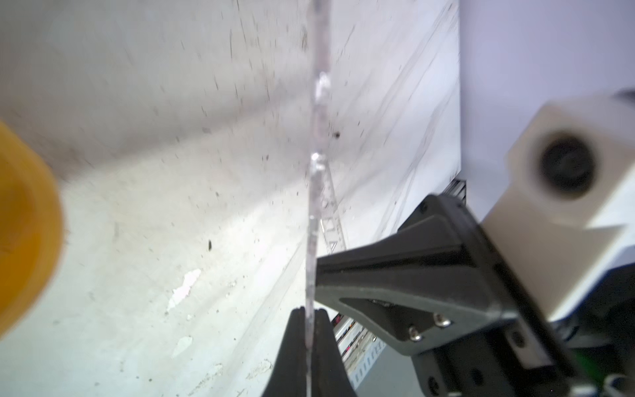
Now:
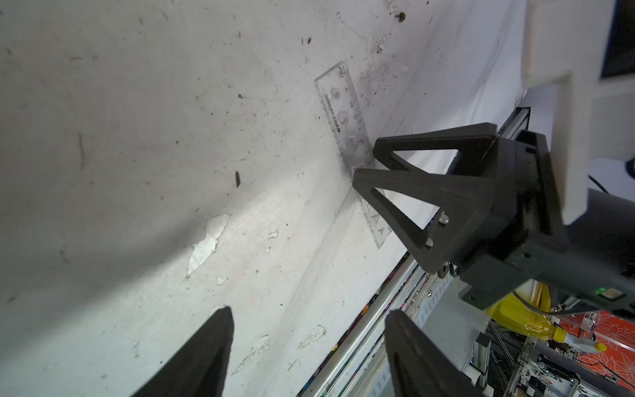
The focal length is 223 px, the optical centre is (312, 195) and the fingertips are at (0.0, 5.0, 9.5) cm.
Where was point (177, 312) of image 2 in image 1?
[155, 339]
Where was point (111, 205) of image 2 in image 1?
[126, 264]
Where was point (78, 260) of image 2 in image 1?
[100, 299]
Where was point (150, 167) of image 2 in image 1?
[154, 240]
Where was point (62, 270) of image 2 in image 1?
[89, 305]
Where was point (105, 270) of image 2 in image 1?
[113, 305]
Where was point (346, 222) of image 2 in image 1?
[292, 275]
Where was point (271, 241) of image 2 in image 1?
[231, 289]
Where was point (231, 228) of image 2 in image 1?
[201, 279]
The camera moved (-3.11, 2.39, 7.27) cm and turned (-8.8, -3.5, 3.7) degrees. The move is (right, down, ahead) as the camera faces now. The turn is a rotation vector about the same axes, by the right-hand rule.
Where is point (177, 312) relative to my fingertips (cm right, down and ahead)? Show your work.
Match in image 1: (155, 339)
Lens distortion: small, but non-square pixels can throw off triangulation
Depth by eye ≈ 12.2 cm
Right of the camera ≈ -7.4 cm
Down from the camera ≈ 6.0 cm
Offset = (right, down, depth) - fingertips = (-7.4, 6.0, 12.2) - (0.0, 5.0, 9.5) = (-7.4, 1.0, 2.7) cm
Between the fingers? no
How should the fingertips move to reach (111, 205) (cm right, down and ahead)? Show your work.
Match in image 1: (126, 264)
Lens distortion: small
With the camera's turn undone = (126, 264) rotated by (8.8, 3.5, -3.7) degrees = (158, 236)
Disparity in x = 158 - 111 = 47 px
Pixels from centre = 158 - 312 = -154 px
Depth = (focal length * move right - pixels from centre * move ahead) / disparity = (223 * (-3.11) - (-154) * 7.27) / 47 = (-693.53 - (-1119.58)) / 47 = 426.05 / 47 = 9.1 cm
Right of the camera = (x - centre x) * depth / focal length = (111 - 312) * 9.1 / 223 = -8.2 cm
Down from the camera = (y - centre y) * depth / focal length = (205 - 195) * 9.1 / 223 = 0.4 cm
Offset = (right, down, depth) - fingertips = (-8.2, 0.4, 9.1) - (0.0, 5.0, 9.5) = (-8.2, -4.6, -0.4) cm
Between the fingers? no
